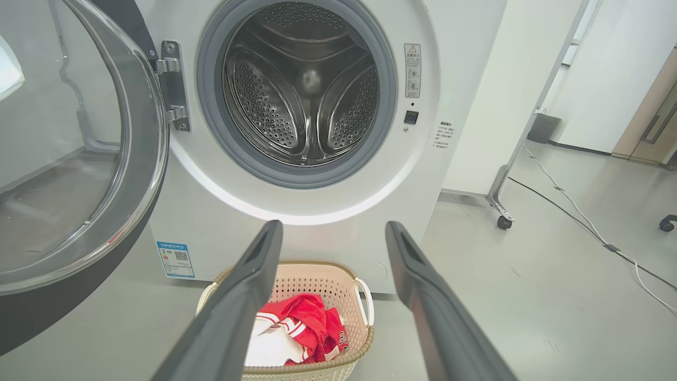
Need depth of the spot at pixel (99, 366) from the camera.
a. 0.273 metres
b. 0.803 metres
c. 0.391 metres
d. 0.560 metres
c
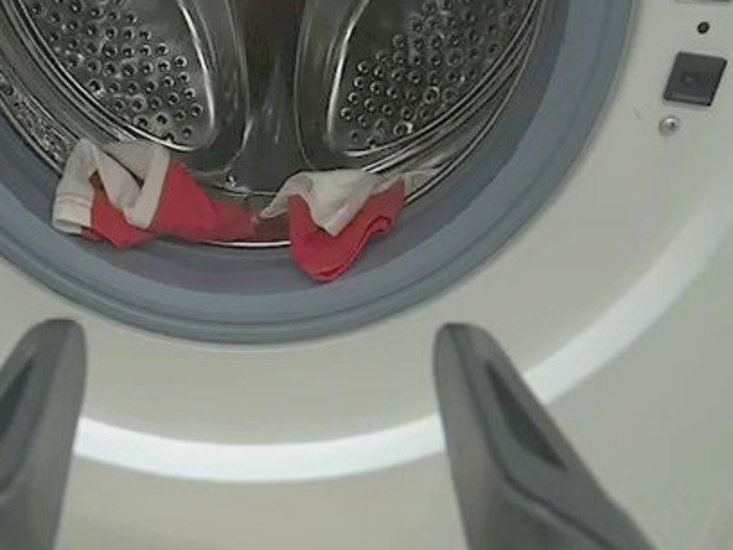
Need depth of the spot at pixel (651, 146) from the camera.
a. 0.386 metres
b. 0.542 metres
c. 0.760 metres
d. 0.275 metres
a
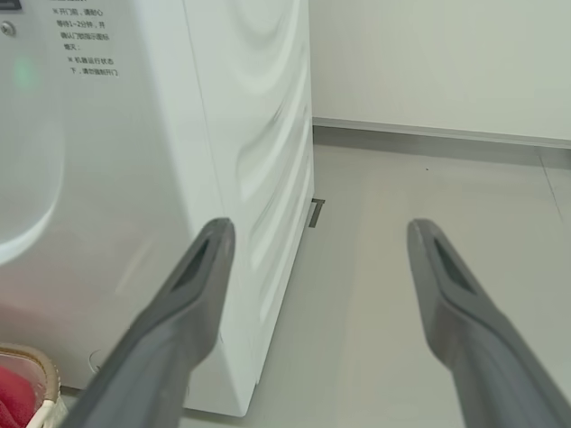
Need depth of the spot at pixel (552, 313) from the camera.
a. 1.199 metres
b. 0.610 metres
b
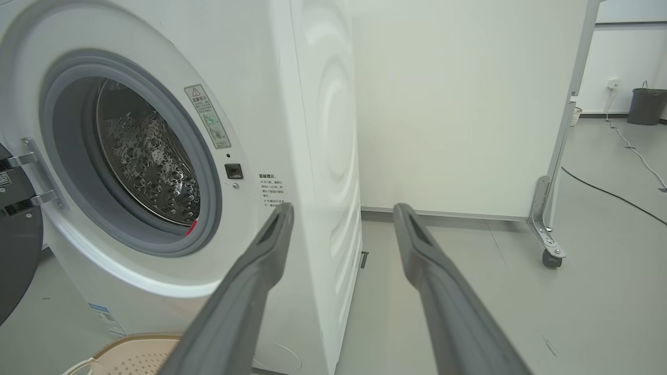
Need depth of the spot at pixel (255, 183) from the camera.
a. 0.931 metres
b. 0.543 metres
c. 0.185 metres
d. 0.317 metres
d
